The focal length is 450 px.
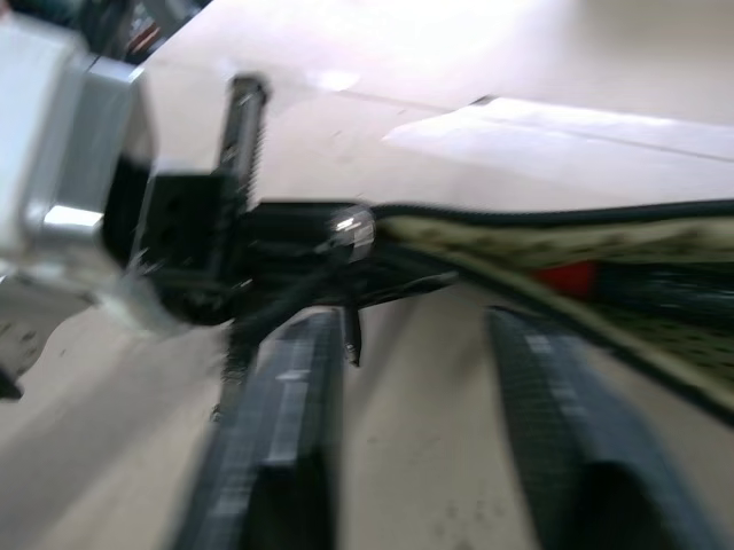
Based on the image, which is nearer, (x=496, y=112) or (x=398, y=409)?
(x=398, y=409)

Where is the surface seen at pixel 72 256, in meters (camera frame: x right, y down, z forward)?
(-0.071, -0.005, 0.110)

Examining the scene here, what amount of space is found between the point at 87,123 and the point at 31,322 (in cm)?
11.4

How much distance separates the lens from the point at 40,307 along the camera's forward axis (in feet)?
0.566

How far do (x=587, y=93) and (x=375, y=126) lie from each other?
125 millimetres

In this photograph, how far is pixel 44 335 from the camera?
0.192 metres

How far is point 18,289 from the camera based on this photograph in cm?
15.4

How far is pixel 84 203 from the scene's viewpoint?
10.4 cm

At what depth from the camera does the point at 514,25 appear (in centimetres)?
29.7

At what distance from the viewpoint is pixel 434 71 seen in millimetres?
301

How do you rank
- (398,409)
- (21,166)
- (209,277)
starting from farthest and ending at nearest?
(398,409) → (209,277) → (21,166)

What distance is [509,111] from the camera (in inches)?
10.17

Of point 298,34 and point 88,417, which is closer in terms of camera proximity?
point 88,417

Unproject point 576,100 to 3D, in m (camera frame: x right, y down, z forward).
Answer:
(0.118, -0.096, 0.245)

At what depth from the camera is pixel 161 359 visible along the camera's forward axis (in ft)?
0.848

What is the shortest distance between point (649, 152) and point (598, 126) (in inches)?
1.20

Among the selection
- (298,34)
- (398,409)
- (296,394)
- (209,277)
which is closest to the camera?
(296,394)

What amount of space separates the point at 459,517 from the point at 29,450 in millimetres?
256

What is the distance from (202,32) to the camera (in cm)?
49.6

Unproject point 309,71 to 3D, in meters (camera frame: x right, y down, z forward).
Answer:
(-0.042, -0.165, 0.363)

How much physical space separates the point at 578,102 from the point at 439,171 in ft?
0.272

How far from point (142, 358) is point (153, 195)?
16.4cm

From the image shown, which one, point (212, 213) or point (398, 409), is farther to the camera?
point (398, 409)
